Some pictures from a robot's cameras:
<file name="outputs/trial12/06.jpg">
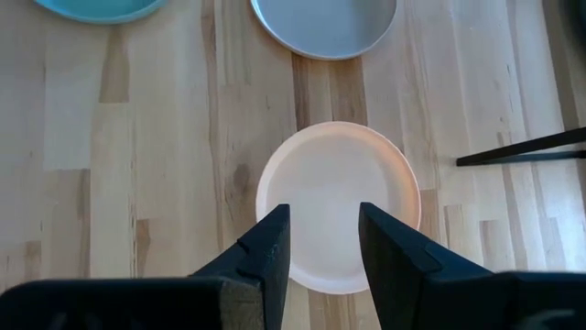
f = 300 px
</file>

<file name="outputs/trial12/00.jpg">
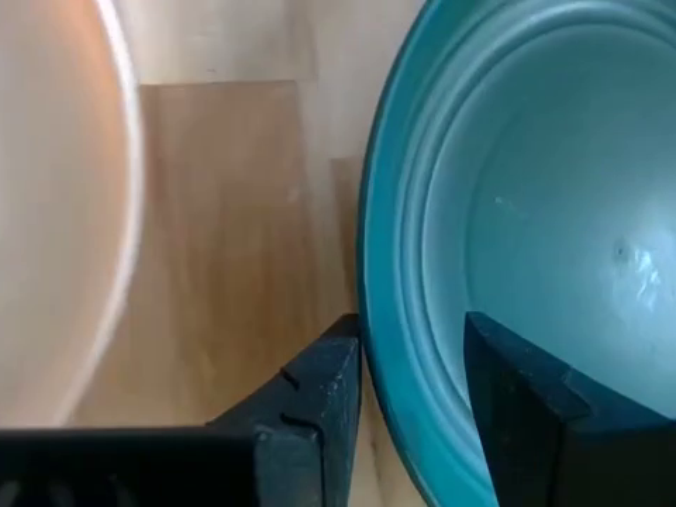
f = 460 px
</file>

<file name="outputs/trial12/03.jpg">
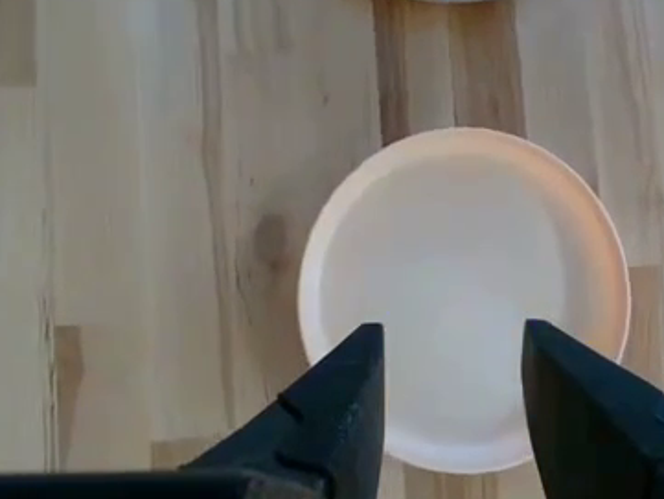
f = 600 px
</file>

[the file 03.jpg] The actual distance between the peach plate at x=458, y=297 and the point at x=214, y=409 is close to 5.8 inches.
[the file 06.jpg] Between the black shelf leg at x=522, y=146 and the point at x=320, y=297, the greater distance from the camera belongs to the point at x=320, y=297.
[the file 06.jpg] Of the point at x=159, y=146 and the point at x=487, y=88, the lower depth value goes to the point at x=159, y=146.
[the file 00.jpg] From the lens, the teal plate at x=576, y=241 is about 5.1 inches away.
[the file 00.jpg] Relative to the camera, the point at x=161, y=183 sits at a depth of 4.4 inches.
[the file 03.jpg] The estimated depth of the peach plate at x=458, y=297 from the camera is 13.2 inches.
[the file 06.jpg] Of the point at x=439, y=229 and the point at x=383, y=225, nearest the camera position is the point at x=383, y=225.
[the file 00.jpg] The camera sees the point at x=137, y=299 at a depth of 4.4 inches.
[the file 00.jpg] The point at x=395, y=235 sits 4.4 inches from the camera.
